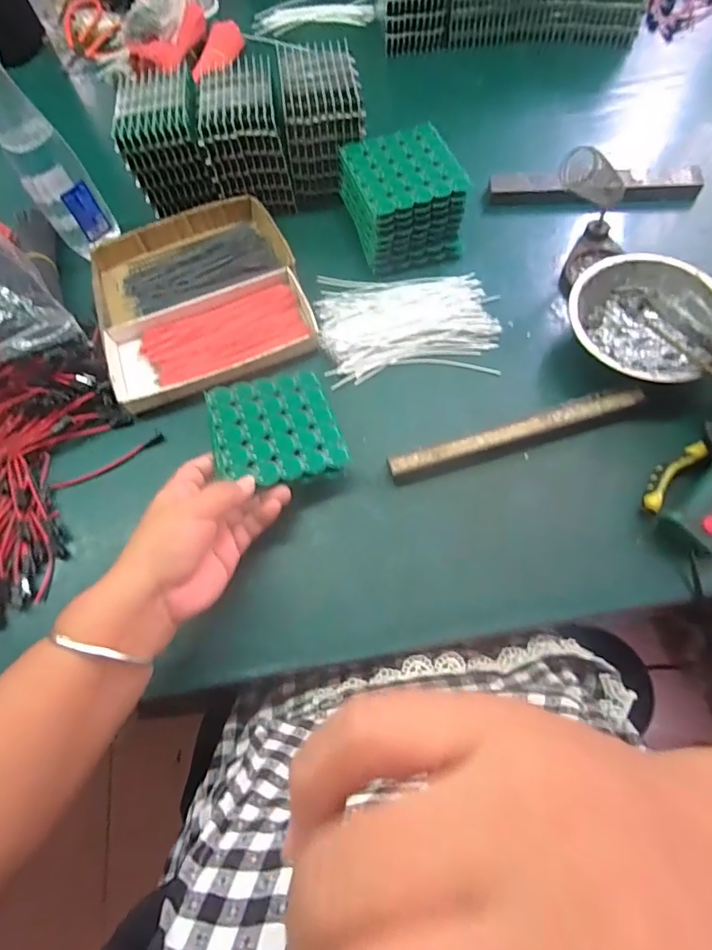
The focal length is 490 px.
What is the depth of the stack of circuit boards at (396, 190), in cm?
48.5
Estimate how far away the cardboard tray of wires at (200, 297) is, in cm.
47.7
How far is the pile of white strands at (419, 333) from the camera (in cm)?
45.8
